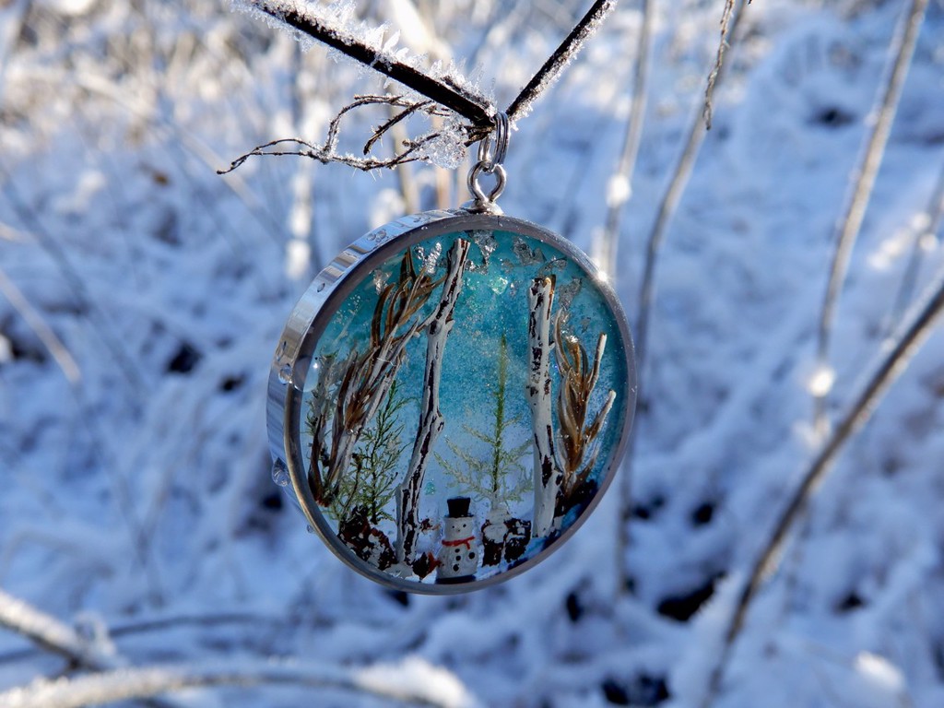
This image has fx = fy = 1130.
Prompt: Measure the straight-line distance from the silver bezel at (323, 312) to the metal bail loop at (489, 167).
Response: approx. 0.024 m

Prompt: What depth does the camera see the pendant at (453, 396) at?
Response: approx. 0.119 m

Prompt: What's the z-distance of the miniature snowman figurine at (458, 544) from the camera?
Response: approx. 0.122 m

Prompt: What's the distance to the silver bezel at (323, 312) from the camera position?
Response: approx. 0.110 m

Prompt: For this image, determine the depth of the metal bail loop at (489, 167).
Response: approx. 0.118 m

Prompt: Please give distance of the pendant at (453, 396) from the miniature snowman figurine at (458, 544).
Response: approx. 0.016 m

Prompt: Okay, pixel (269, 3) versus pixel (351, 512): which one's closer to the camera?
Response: pixel (269, 3)

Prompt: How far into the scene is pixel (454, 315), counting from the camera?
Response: approx. 0.117 m

